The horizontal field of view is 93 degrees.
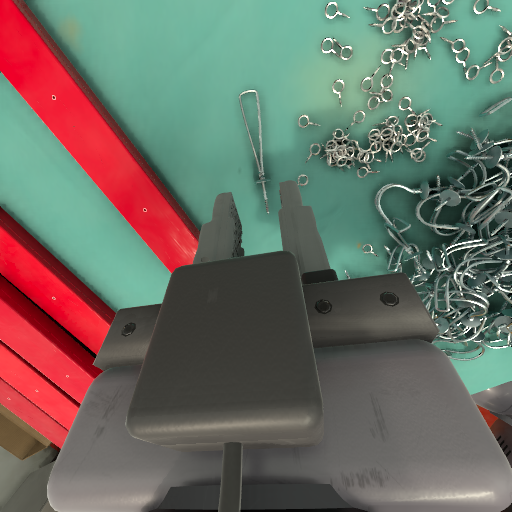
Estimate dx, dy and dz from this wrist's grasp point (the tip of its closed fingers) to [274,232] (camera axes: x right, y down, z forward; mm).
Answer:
(15, 10, 70)

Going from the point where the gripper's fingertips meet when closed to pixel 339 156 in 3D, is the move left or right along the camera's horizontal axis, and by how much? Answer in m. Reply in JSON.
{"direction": "right", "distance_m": 0.064}

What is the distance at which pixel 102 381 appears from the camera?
0.214 ft

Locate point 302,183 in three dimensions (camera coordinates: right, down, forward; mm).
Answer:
(40, -63, 209)

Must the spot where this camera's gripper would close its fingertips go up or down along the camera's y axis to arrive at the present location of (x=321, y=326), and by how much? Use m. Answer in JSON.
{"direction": "down", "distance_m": 0.051}

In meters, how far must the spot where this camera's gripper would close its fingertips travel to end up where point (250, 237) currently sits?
0.077

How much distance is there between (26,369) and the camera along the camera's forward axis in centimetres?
26.7

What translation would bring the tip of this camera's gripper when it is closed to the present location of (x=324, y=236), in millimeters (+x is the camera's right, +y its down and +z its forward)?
(61, 14, 68)

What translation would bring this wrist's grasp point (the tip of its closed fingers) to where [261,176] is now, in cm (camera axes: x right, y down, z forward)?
(0.2, -3.4, 4.5)

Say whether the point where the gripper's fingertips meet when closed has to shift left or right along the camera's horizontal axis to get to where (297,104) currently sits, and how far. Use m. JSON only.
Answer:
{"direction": "right", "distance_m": 0.030}

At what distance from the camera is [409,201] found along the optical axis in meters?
0.207

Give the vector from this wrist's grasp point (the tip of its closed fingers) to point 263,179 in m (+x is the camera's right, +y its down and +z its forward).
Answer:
(0.004, -0.031, 0.044)

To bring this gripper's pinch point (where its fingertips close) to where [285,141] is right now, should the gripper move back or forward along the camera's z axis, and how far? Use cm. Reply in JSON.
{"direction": "forward", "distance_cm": 4.3}

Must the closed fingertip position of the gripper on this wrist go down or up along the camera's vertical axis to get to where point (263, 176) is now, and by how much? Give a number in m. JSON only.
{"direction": "up", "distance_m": 0.034}

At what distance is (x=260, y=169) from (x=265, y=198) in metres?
0.024

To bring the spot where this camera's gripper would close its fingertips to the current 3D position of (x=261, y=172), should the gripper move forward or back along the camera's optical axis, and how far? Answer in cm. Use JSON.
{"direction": "forward", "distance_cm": 4.6}

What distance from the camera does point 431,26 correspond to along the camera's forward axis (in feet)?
0.535

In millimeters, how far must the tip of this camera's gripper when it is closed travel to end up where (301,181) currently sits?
73
